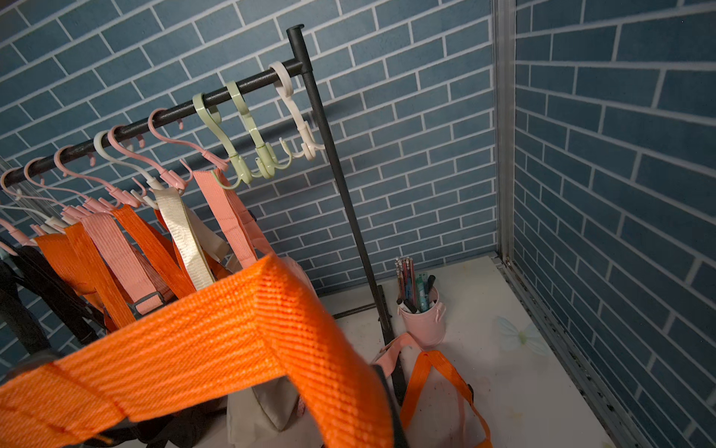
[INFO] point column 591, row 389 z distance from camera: 18.1 inches.
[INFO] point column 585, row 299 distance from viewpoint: 19.4 inches.
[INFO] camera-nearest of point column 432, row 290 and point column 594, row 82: Point column 594, row 82.
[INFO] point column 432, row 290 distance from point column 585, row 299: 11.4 inches.
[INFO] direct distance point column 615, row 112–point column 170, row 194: 26.1 inches.
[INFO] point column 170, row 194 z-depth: 15.9 inches.
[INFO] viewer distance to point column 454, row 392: 19.5 inches.
